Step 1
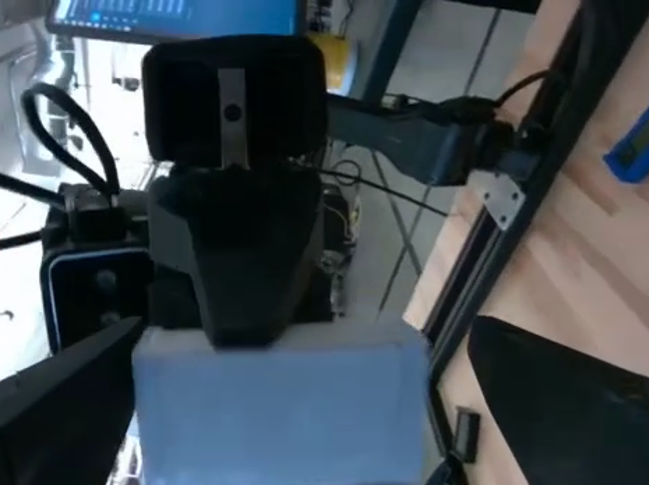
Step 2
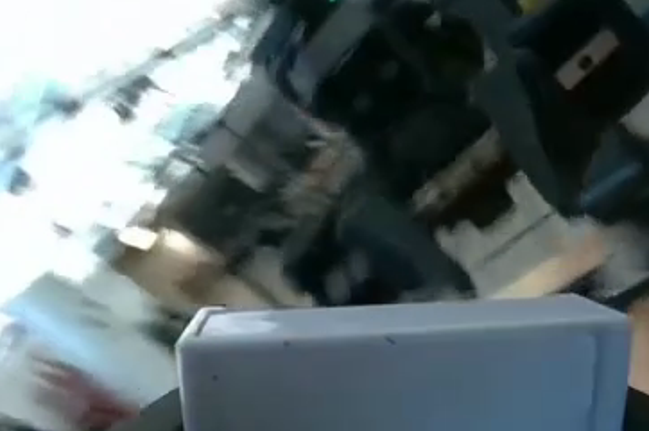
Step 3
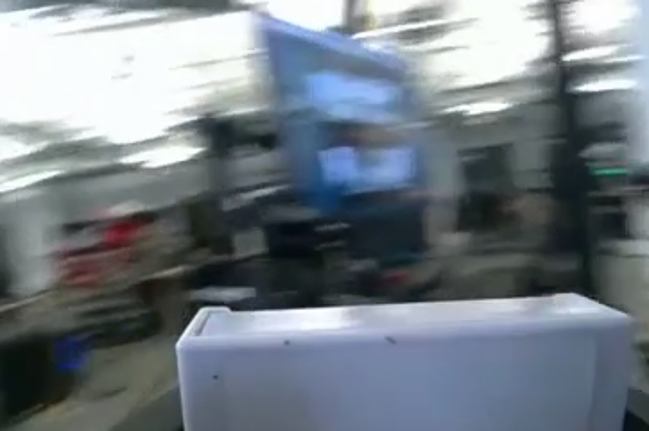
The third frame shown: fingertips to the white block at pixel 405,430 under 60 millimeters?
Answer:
yes
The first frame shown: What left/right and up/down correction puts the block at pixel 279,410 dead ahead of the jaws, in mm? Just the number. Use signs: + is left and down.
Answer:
8, 5
